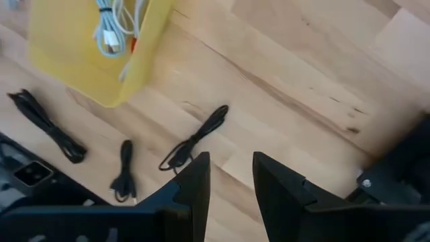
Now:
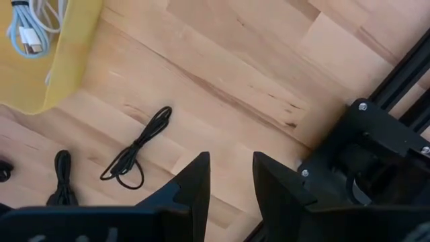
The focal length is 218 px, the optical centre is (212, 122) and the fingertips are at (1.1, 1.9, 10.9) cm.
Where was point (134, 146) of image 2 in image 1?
[192, 141]
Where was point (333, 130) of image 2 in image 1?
[405, 139]
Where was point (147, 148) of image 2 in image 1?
[202, 144]
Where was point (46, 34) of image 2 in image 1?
[123, 36]
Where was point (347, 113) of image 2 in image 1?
[425, 121]
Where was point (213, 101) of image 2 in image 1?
[270, 101]
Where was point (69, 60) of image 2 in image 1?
[142, 59]
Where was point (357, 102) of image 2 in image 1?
out of view
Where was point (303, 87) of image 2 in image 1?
[371, 91]
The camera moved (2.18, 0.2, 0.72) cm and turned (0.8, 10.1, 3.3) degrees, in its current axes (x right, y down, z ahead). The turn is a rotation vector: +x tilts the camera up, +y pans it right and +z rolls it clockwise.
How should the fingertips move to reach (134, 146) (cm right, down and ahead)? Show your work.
Same point in image 1: (192, 141)
Lens distortion: small
Without the rotation = (192, 141) rotated by (-0.8, -10.1, -3.3) degrees = (153, 147)
Disparity in x = 153 - 134 = 19 px
Pixels from centre = 153 - 212 = -59 px
Depth = (focal length * move right - pixels from centre * move ahead) / disparity = (218 * 2.18 - (-59) * 0.72) / 19 = (475.24 - (-42.48)) / 19 = 517.72 / 19 = 27.2 cm
Right of the camera = (x - centre x) * depth / focal length = (134 - 212) * 27.2 / 218 = -9.7 cm
Down from the camera = (y - centre y) * depth / focal length = (146 - 122) * 27.2 / 218 = 3.0 cm
Offset = (right, down, depth) - fingertips = (-9.7, 3.0, 27.2) - (1.1, 1.9, 10.9) = (-10.8, 1.1, 16.3) cm
Between the fingers? no
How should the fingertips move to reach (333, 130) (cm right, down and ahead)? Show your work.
Same point in image 1: (405, 139)
Lens distortion: small, but the parallax is too slight for a reliable depth
Depth by eye ~ 26.1 cm
Right of the camera = (x - centre x) * depth / focal length = (333 - 212) * 26.1 / 218 = 14.5 cm
Down from the camera = (y - centre y) * depth / focal length = (130 - 122) * 26.1 / 218 = 1.0 cm
Offset = (right, down, depth) - fingertips = (14.5, 1.0, 26.1) - (1.1, 1.9, 10.9) = (13.4, -0.9, 15.2) cm
Between the fingers? no
